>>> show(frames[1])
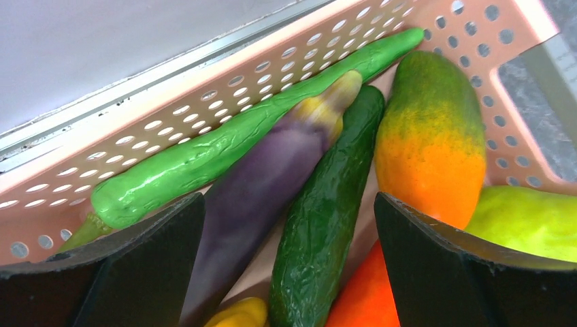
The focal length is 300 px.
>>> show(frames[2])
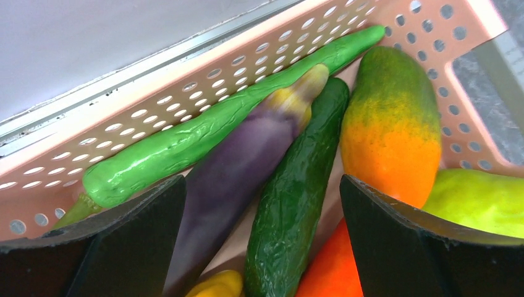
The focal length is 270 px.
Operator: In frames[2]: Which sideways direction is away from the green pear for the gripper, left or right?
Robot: Left.
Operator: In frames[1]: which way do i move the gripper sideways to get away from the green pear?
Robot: Left.
